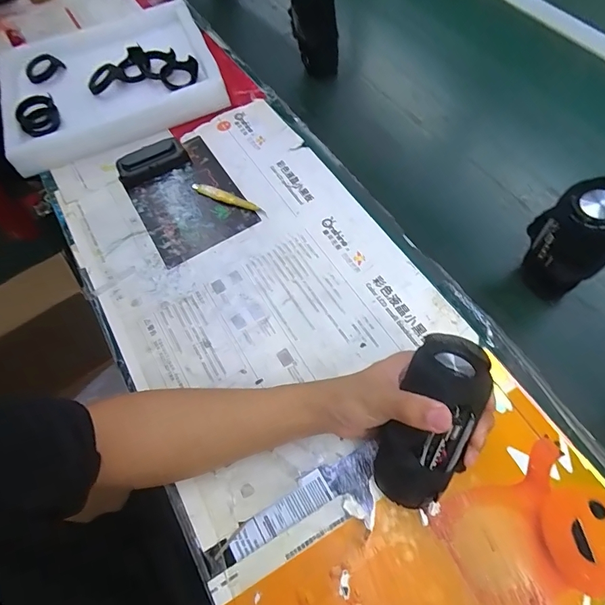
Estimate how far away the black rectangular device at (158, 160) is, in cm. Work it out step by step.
Opposite edges: (119, 178), (185, 149)
Real span across the line of sight ≈ 11.2 cm
Apparent span = √((185 − 119)² + (178 − 149)²) = 72 px
Focal length ≈ 400 px
Depth = focal length × real span / apparent span = 400 × 11.2 / 72 = 62.2 cm
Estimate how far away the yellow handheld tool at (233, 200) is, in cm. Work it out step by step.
Opposite edges: (192, 185), (264, 212)
Real span across the line of sight ≈ 11.2 cm
Apparent span = √((264 − 192)² + (212 − 185)²) = 77 px
Depth = focal length × real span / apparent span = 400 × 11.2 / 77 = 58.2 cm
